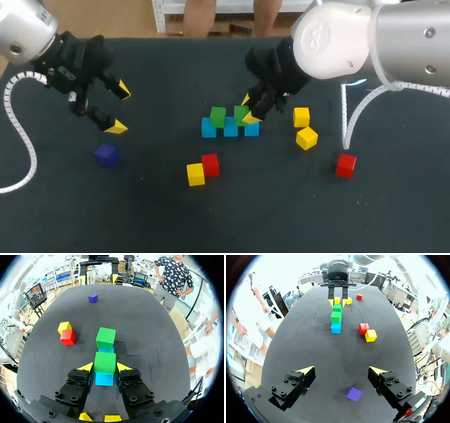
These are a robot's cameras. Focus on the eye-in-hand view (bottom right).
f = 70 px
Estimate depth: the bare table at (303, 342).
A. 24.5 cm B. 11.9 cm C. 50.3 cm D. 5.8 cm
A
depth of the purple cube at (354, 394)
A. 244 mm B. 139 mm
B
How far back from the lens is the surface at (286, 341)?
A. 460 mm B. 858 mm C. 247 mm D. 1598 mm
C
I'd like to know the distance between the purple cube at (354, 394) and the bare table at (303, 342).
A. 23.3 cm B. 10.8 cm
A
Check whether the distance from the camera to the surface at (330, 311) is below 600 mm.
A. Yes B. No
A
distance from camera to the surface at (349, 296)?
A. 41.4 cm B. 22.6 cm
A
